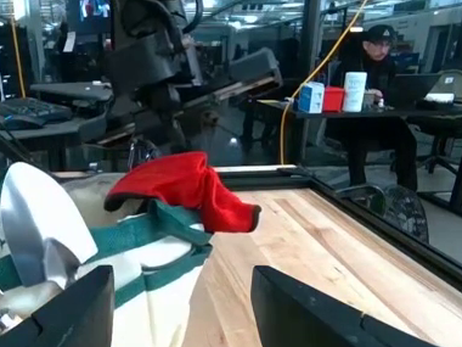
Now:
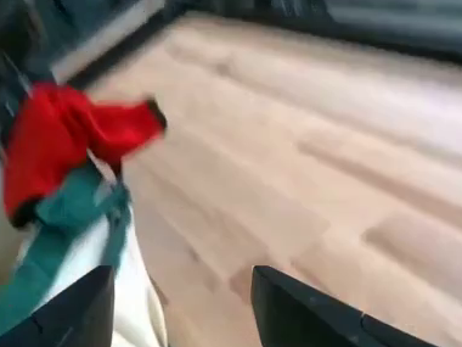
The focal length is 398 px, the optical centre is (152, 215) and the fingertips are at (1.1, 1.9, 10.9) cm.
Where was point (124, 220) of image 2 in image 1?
[201, 255]
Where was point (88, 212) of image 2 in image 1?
[183, 229]
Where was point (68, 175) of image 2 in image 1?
[178, 206]
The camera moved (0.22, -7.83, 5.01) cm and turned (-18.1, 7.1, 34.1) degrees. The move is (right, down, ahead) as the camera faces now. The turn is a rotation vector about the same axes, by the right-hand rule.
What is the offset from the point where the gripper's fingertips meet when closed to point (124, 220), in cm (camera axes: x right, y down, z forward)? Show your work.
Same point in image 1: (201, 255)
Lens distortion: small
Without the rotation = (201, 255) rotated by (18.1, -7.1, -34.1) degrees = (132, 114)
Shift in y = 114 − 220 = -106 px
Pixels from centre = 114 − 215 = -101 px
Depth = (focal length × move down − pixels from centre × move ahead) / shift = (398 × (-7.83) − (-101) × 5.01) / (-106) = (-3116.34 − (-506.01)) / (-106) = -2610.33 / (-106) = 24.6 cm
Right of the camera = (x − centre x) × depth / focal length = (124 − 152) × 24.6 / 398 = -1.7 cm
Down from the camera = (y − centre y) × depth / focal length = (220 − 215) × 24.6 / 398 = 0.3 cm
Offset = (right, down, depth) − fingertips = (-1.7, 0.3, 24.6) − (1.1, 1.9, 10.9) = (-2.8, -1.6, 13.7) cm
Would the fingertips close on that exact spot? no
